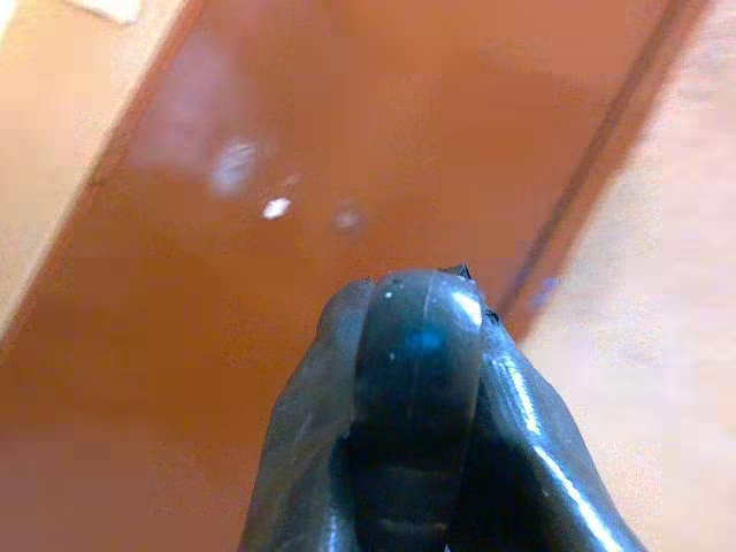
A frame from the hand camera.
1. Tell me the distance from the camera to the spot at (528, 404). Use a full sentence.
Along the camera's viewing axis, the spot at (528, 404) is 6.1 centimeters out.
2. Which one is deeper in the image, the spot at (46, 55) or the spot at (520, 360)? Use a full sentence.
Looking at the spot at (520, 360) and the spot at (46, 55), the one further back is the spot at (46, 55).
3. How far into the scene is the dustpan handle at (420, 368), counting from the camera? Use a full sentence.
From the lens, the dustpan handle at (420, 368) is about 5.7 centimeters away.
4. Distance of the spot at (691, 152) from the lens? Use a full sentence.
Measured from the camera, the spot at (691, 152) is 53.2 centimeters away.
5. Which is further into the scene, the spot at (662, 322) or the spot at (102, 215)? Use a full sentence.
Of the pair the spot at (662, 322) and the spot at (102, 215), the one farther out is the spot at (102, 215).
